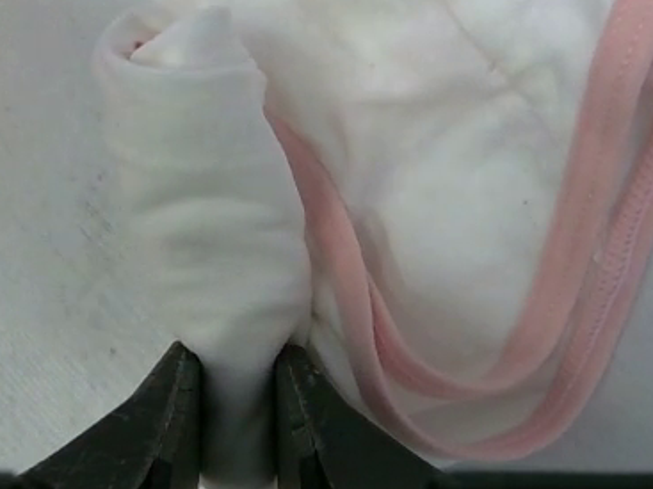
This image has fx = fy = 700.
Find out if the spot at (x=547, y=191) is farther than 8.5 centimetres from the camera
=> yep
Find out if the spot at (x=130, y=189) is farther than 20 centimetres from the camera
=> nope
Find out if the spot at (x=278, y=134) is farther than 10 centimetres from the camera
=> yep
Find out if the spot at (x=200, y=395) is farther than 30 centimetres from the camera
=> nope
Find out if the spot at (x=582, y=77) is farther than 20 centimetres from the camera
=> nope
